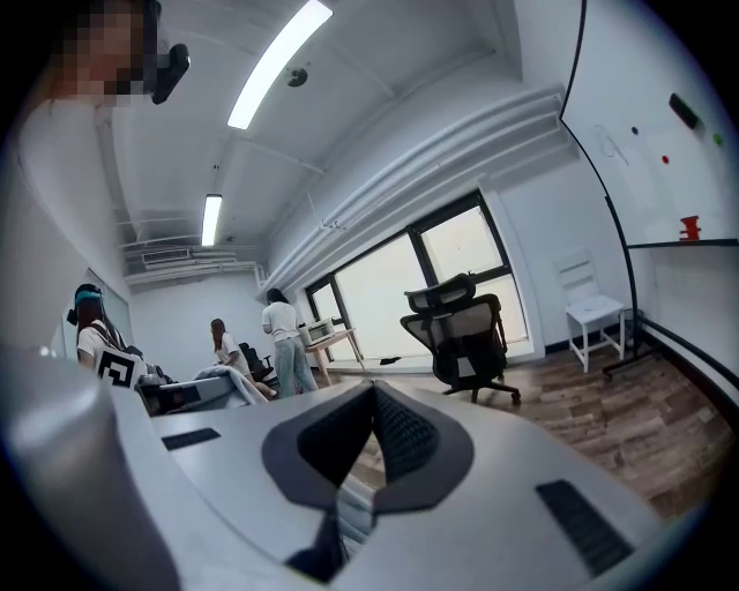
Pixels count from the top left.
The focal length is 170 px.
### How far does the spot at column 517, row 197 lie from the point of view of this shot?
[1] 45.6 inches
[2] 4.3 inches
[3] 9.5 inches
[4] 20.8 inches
1

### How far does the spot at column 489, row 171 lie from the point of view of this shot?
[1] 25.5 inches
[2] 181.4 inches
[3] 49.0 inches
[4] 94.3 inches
3

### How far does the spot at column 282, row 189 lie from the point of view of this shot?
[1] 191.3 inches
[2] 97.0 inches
2

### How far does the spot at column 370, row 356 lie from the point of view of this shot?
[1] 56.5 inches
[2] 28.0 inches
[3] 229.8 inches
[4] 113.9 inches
4

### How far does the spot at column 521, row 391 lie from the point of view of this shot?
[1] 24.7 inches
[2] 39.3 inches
2

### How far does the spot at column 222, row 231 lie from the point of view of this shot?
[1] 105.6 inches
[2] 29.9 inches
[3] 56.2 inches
1

